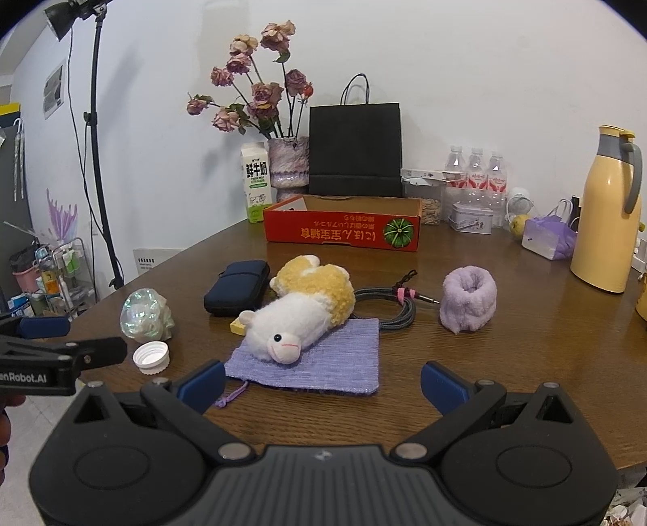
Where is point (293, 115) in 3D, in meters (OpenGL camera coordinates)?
(-0.096, 0.549, -0.821)

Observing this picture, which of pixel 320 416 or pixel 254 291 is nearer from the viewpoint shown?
pixel 320 416

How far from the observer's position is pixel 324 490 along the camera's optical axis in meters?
0.045

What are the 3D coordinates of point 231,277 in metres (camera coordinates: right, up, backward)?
(-0.131, 0.020, -0.408)

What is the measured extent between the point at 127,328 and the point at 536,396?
1.157ft

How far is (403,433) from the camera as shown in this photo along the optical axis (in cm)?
20.5

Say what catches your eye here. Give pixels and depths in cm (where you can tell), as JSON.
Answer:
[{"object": "navy case", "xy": [236, 286], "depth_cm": 38.6}, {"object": "tin", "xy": [471, 219], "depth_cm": 68.7}, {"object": "open red cardboard box", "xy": [344, 225], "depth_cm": 58.1}, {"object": "purple cloth pouch", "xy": [324, 360], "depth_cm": 26.6}, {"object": "coiled cable", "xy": [388, 302]}, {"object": "white bottle cap", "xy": [151, 357], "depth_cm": 26.8}]

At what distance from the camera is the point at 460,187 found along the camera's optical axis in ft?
2.423

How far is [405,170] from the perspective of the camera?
0.731 meters

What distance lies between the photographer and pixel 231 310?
14.20 inches

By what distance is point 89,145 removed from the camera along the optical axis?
1.088 m

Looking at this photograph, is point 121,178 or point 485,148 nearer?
point 485,148

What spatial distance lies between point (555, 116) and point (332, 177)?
0.727 m

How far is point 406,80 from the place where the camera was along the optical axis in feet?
2.257

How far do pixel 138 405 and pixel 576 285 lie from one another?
0.625m

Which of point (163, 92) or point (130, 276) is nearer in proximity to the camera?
point (163, 92)

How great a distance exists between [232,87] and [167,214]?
1.950 feet

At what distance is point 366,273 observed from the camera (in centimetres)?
47.8
